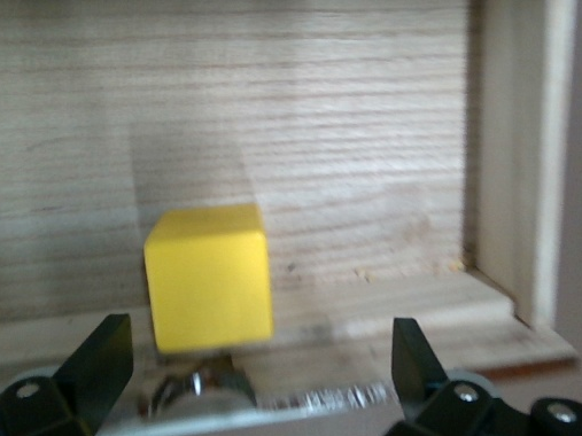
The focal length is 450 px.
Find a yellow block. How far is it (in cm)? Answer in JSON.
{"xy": [207, 265], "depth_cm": 17.3}
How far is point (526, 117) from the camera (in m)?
0.20
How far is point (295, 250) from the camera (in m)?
0.24
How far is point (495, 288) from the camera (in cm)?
23.2
